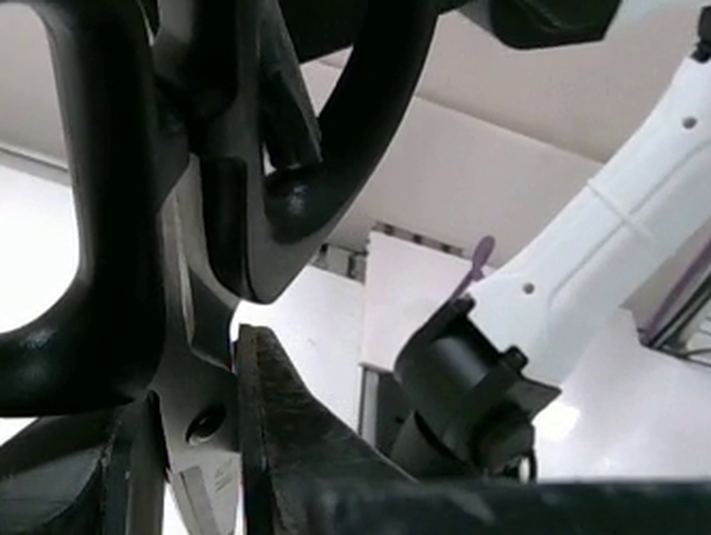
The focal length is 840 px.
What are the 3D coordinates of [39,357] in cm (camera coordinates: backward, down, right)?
(-7.7, 0.9, -3.0)

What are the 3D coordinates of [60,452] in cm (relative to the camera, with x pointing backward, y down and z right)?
(-8.4, 1.9, -3.1)

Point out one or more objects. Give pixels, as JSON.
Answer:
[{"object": "black-handled scissors", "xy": [88, 152]}]

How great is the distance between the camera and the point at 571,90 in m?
0.766

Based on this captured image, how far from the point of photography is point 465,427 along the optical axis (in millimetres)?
495

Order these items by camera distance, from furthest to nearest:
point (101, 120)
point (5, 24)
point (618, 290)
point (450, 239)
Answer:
point (450, 239), point (5, 24), point (618, 290), point (101, 120)

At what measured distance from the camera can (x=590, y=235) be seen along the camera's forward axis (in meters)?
0.482

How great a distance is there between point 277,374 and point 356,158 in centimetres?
3.4

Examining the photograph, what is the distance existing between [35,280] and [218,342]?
0.559 meters

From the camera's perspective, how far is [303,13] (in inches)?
6.08

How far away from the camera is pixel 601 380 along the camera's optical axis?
2.533ft

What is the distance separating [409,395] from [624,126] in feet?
1.271

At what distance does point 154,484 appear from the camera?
0.351ft

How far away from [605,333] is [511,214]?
14.4cm

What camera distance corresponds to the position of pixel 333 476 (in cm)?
8.1

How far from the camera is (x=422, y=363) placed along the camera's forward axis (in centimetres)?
51.2

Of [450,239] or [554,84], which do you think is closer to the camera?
[554,84]

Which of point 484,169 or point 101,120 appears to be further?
point 484,169
